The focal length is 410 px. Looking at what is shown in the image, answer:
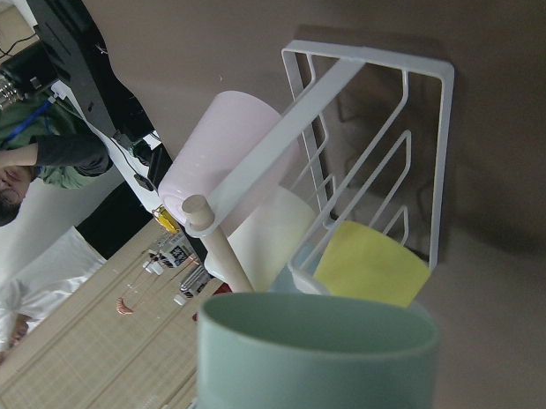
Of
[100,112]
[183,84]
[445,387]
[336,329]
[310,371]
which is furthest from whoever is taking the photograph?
[100,112]

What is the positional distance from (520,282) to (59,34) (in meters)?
0.63

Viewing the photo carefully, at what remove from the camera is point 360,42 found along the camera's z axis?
29.1 cm

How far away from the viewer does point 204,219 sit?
0.717 ft

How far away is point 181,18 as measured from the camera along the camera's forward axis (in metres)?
0.40

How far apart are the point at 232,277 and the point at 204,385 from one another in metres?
0.14

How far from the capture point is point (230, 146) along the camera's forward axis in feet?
0.87

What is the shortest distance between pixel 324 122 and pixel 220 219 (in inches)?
7.40

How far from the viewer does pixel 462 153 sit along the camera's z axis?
0.984 feet

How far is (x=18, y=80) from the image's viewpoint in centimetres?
69.0

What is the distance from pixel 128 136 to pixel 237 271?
501mm

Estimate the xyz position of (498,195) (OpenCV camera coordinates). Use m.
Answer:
(0.168, -0.007, 0.305)

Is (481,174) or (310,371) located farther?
(481,174)

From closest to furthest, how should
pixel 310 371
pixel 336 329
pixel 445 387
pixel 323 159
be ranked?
pixel 310 371 → pixel 336 329 → pixel 323 159 → pixel 445 387

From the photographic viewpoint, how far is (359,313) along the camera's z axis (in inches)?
6.26

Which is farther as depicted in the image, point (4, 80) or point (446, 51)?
point (4, 80)

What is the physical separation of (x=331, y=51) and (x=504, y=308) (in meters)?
0.29

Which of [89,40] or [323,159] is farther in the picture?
[89,40]

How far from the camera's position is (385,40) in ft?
0.91

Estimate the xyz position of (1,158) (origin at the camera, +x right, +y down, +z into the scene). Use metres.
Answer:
(-0.795, -0.136, 1.193)

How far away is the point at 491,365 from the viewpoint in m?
0.49

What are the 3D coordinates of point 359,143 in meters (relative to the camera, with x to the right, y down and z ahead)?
(0.077, -0.054, 0.365)

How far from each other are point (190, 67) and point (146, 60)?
0.09 metres
